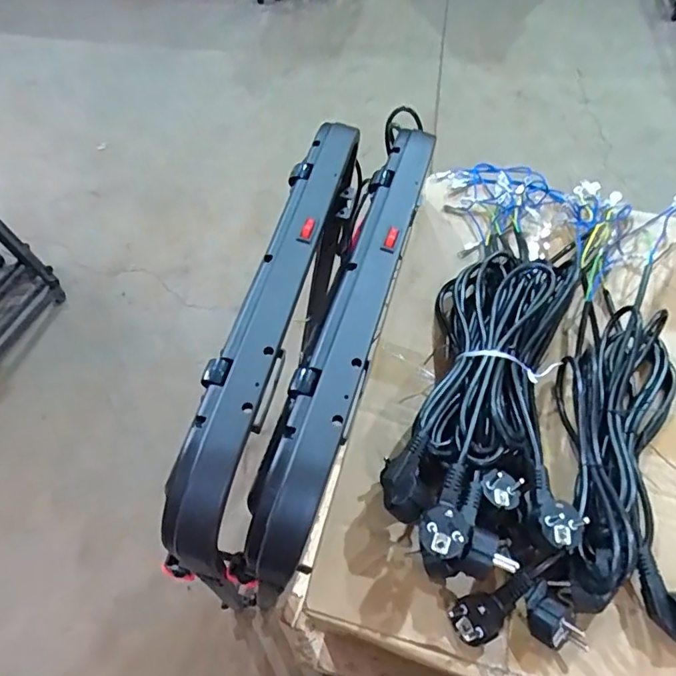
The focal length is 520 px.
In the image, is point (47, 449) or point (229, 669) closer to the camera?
point (229, 669)

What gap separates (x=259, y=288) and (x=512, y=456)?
0.28 m

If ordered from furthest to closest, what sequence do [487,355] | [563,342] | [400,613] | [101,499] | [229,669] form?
[101,499] → [229,669] → [563,342] → [487,355] → [400,613]

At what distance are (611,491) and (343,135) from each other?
0.42 m

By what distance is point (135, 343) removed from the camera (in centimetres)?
173.9

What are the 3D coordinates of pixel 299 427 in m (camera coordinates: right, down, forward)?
(-0.029, 0.065, 0.381)

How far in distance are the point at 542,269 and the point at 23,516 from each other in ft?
4.87

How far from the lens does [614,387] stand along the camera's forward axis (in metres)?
0.51

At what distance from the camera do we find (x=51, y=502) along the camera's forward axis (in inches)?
56.37

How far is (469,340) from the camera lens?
53.4cm

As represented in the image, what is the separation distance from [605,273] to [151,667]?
1.28m

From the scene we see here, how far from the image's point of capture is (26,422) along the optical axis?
4.957 ft

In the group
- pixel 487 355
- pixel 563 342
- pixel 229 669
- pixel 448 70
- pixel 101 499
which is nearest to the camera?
pixel 487 355

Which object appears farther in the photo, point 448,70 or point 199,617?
point 448,70

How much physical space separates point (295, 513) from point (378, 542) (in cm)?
12.7

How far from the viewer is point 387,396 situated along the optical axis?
0.53m

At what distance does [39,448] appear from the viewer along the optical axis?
4.847 feet

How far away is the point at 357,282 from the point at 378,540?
229 millimetres

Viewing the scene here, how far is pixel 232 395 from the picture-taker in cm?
39.3

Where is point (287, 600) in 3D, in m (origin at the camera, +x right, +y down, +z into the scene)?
(-0.066, 0.342, 0.678)

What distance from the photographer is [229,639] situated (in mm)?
1226

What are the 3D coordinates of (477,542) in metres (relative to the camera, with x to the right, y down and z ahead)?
(0.105, 0.155, 0.394)

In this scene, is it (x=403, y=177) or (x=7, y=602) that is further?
(x=7, y=602)
